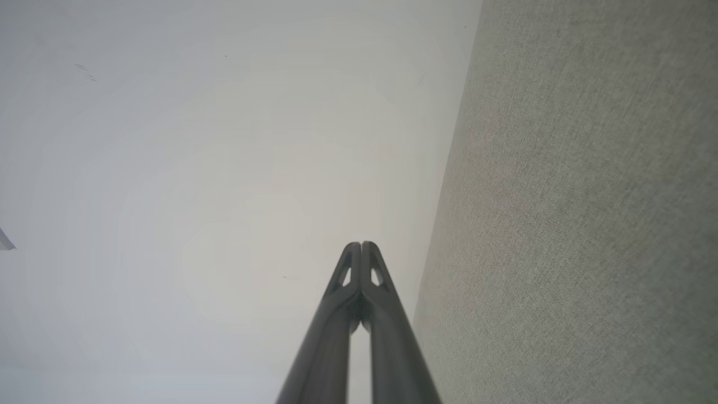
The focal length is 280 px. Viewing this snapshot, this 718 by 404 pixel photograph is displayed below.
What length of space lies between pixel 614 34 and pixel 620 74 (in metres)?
0.022

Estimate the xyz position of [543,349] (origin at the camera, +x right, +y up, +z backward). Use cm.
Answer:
(12.2, -9.6, -17.7)

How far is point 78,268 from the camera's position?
0.594m

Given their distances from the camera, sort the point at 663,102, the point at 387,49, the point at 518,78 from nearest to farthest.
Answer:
the point at 663,102, the point at 518,78, the point at 387,49

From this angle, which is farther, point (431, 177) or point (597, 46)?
point (431, 177)

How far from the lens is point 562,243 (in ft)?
0.531

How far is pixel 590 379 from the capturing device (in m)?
0.143

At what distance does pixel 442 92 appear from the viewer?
51.0 cm

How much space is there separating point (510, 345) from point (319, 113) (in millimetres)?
457

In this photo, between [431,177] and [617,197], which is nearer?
[617,197]

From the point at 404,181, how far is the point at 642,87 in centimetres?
45.4

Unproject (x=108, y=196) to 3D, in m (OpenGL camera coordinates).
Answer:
(-0.487, 0.013, -0.533)

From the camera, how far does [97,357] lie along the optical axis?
705mm

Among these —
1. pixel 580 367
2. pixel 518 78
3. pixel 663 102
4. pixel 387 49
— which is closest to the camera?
pixel 663 102

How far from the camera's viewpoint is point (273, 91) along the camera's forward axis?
0.499 m

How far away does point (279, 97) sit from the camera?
0.504 metres

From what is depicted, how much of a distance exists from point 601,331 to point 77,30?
2.272 feet

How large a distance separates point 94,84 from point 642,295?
681mm

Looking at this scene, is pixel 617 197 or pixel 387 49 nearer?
pixel 617 197

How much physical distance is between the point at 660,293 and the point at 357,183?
0.482 m

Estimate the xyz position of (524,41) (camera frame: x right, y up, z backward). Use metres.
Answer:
(0.125, 0.120, -0.202)

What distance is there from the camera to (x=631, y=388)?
0.396 feet

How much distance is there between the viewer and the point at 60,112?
1.478 ft
